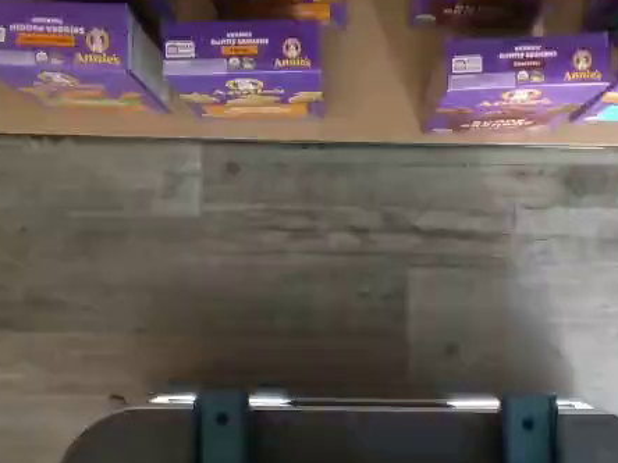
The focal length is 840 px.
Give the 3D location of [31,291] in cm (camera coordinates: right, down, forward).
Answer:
(-31.9, 6.9, 96.5)

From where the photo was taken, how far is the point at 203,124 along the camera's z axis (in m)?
0.904

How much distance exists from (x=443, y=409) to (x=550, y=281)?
0.351 m

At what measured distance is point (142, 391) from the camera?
0.958 metres

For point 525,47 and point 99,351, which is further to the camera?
point 99,351

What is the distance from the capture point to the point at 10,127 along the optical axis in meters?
0.916

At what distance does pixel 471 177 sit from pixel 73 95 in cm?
43.5

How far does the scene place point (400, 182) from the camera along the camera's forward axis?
953 mm

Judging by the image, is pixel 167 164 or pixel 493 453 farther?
pixel 167 164

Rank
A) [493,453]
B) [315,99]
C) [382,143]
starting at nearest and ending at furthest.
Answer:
[493,453] → [315,99] → [382,143]

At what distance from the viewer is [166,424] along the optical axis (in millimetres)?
639

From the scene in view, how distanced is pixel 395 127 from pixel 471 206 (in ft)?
0.454

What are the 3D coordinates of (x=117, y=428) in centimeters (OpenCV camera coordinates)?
(-14.8, 15.2, 64.1)

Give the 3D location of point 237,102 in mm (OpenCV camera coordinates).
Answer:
(-68, -123, 809)

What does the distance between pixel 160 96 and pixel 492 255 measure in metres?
0.402

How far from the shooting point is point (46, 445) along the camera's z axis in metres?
0.959

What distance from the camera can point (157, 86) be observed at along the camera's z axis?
2.708 feet

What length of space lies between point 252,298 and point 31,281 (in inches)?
10.02

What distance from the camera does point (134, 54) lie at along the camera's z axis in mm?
731

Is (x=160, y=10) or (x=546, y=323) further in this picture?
(x=546, y=323)

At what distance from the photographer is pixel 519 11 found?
810 millimetres

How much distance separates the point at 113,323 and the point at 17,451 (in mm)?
185

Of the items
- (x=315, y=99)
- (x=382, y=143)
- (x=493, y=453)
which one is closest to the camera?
(x=493, y=453)
